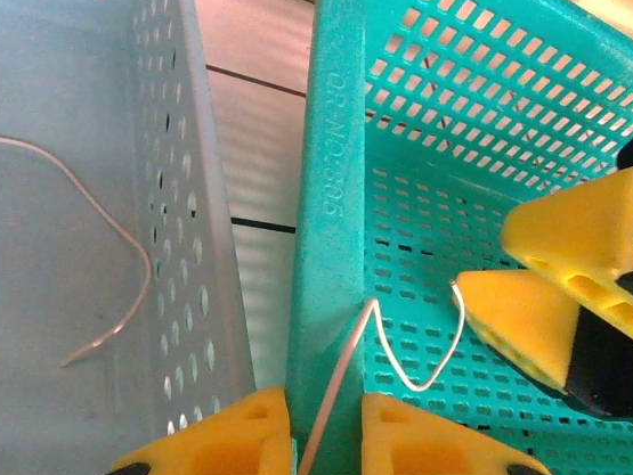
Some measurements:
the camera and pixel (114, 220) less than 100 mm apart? no
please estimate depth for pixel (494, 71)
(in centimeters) Close to 22.0 cm.
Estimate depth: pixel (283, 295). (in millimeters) Estimated at 214 mm.
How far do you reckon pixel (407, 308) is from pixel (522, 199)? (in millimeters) The distance is about 125 mm.
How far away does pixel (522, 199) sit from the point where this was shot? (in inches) 11.6 in, roughly.
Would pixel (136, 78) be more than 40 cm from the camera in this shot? no
